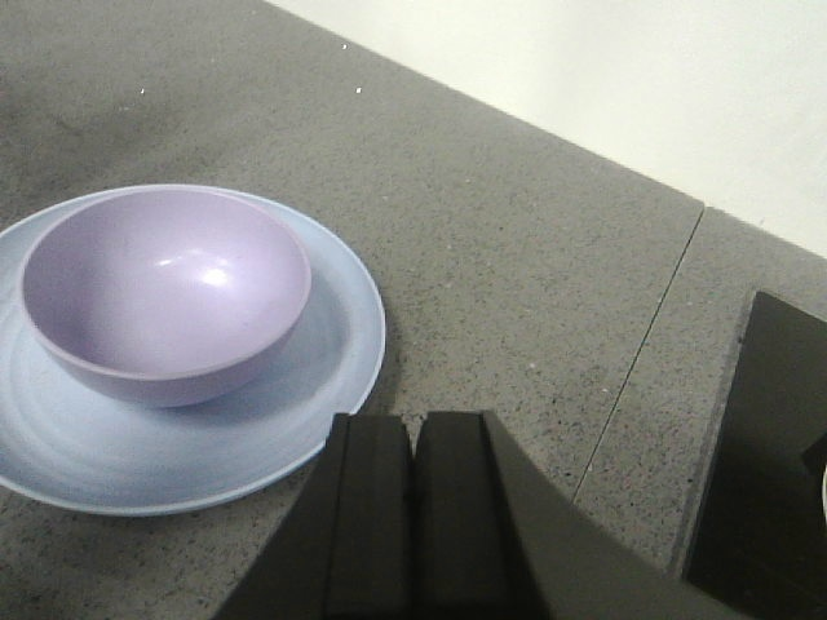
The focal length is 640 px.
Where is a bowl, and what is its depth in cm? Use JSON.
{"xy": [164, 293], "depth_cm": 37.8}
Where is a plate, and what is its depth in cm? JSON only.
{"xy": [84, 451], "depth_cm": 29.6}
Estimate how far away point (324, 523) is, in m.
0.082
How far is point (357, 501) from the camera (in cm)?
8.8
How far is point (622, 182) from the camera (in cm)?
59.9
